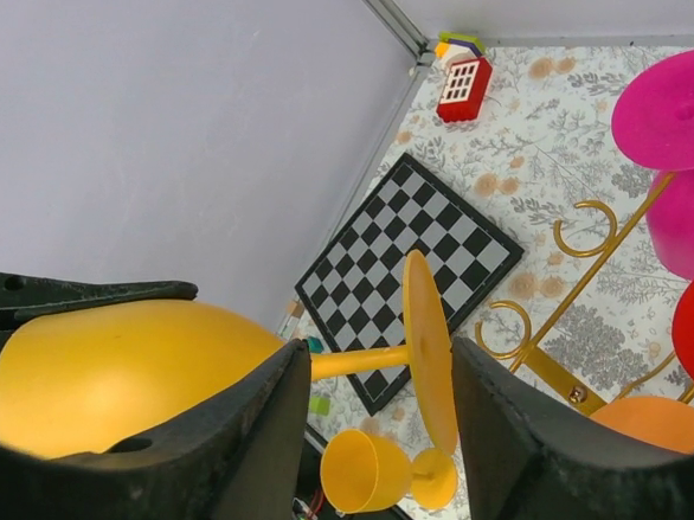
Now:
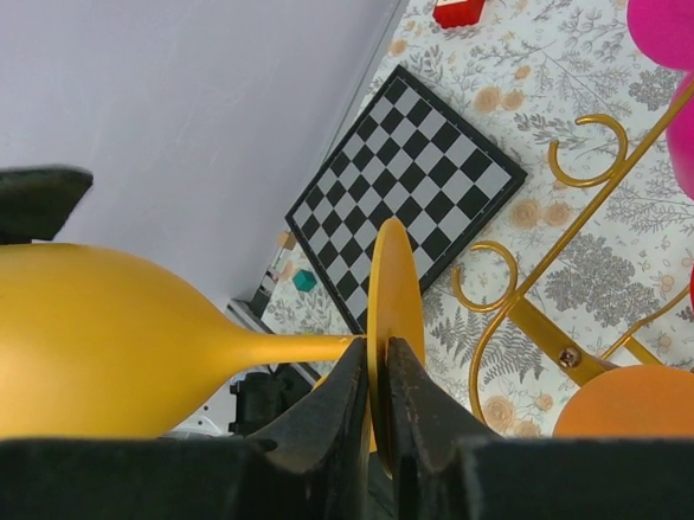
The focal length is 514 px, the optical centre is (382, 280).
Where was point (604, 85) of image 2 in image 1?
[590, 175]
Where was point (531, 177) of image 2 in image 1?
[527, 253]
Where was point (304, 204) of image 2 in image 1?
[314, 275]
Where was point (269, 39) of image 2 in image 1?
[288, 127]
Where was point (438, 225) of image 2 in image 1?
[443, 295]
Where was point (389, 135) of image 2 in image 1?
[395, 214]
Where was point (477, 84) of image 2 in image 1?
[477, 171]
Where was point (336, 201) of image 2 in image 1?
[345, 273]
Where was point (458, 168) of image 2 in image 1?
[461, 245]
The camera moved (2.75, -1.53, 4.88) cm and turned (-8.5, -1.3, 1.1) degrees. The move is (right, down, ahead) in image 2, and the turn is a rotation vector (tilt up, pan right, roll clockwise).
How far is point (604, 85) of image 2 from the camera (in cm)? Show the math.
In image 1: (590, 175)
Lens distortion: small
Without the rotation = (590, 175) rotated by (8.5, 1.3, -1.1) degrees = (610, 87)
Shift in x = 610 − 604 = 6 px, too small to triangulate
Depth ≈ 58.9 cm
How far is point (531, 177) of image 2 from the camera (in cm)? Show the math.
In image 1: (527, 253)
Lens distortion: small
Without the rotation = (527, 253) rotated by (8.5, 1.3, -1.1) degrees = (541, 172)
Shift in x = 541 − 531 = 10 px
Pixels from centre = 541 − 382 = 159 px
Depth = (focal length × move right − pixels from centre × move ahead) / shift = (514 × 2.75 − 159 × 4.88) / 10 = (1413.5 − 775.92) / 10 = 637.58 / 10 = 63.8 cm
